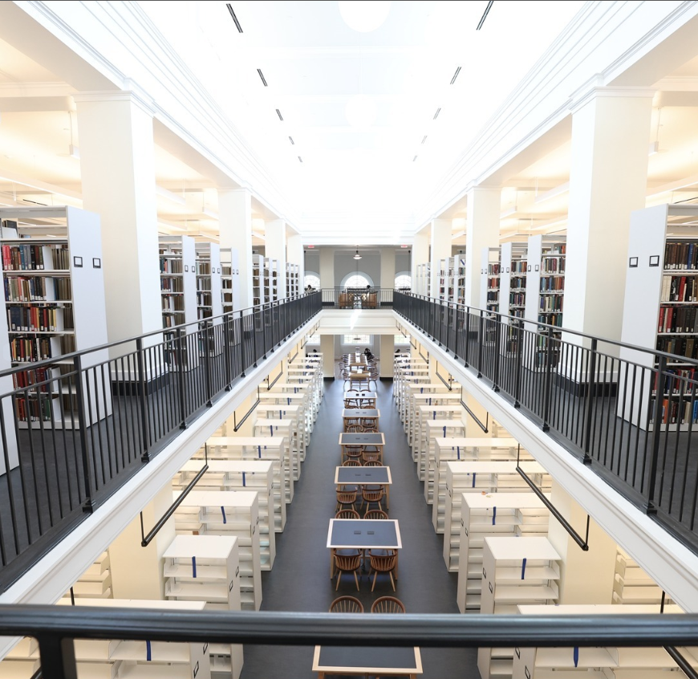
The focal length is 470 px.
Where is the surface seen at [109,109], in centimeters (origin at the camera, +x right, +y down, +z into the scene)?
(-254, -244, 497)

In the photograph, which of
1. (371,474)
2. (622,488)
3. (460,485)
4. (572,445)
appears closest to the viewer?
(622,488)

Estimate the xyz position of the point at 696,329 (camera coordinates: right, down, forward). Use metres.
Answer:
(3.22, -0.09, 4.34)

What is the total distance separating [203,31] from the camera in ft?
21.2

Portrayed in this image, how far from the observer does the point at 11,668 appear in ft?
13.1

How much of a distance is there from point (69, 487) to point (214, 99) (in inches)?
264

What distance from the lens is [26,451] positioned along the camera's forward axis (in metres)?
3.79

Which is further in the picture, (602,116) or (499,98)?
(499,98)

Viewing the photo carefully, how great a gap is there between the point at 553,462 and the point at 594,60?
4189 mm

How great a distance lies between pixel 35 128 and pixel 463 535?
28.4ft

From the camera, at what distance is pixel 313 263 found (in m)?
26.5

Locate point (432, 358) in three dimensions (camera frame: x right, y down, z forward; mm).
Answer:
(2500, 562, 13969)

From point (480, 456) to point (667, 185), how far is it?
754 cm

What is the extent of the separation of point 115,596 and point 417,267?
52.2ft

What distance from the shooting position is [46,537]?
2570 millimetres

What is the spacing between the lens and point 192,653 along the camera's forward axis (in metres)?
4.16

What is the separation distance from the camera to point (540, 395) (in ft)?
16.6

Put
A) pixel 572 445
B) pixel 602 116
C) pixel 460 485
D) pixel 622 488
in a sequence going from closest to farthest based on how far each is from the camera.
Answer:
pixel 622 488 → pixel 572 445 → pixel 602 116 → pixel 460 485

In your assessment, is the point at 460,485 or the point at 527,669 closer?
the point at 527,669

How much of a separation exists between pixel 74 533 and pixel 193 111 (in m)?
6.13

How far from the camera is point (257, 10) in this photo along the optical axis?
5160 mm

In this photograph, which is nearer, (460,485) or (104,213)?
(104,213)

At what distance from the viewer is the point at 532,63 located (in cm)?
654
